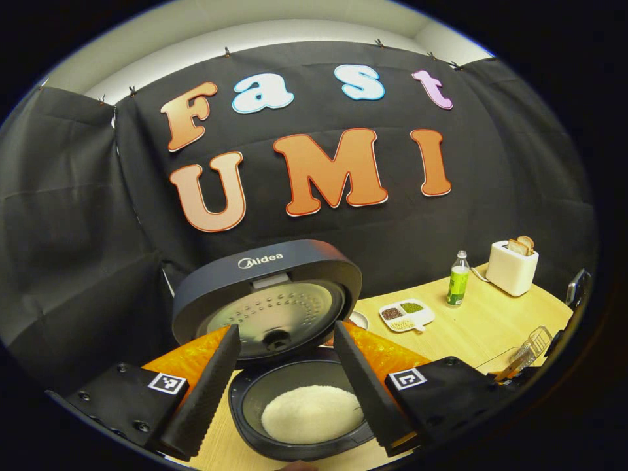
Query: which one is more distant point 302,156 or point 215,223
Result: Point 215,223
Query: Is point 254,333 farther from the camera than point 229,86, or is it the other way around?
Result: Point 229,86
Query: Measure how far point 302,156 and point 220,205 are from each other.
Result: About 14 in
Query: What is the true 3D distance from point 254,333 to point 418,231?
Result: About 26 in
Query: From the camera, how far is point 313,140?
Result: About 25 in
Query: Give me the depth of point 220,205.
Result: About 28 in
